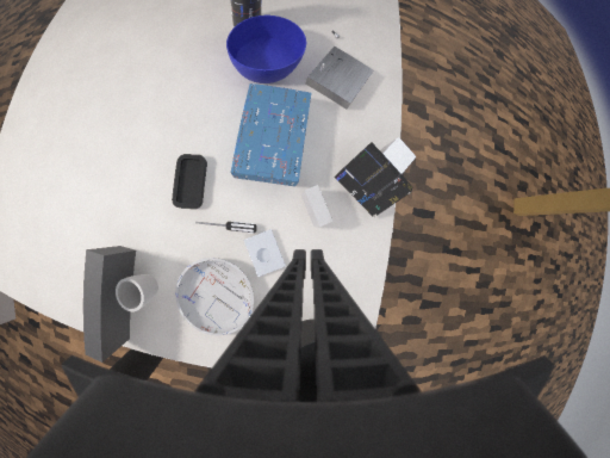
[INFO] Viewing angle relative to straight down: 9 deg
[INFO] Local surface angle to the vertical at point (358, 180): 38 deg
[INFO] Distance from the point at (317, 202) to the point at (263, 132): 143 mm
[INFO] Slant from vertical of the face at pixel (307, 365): 90 deg
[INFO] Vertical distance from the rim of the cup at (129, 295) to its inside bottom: 73 mm
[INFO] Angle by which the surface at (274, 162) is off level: 0 deg
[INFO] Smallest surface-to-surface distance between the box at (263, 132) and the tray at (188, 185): 52 mm
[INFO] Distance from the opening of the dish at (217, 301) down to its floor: 23 mm
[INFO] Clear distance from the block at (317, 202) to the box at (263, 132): 16 mm
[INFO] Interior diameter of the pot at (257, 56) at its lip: 143 mm
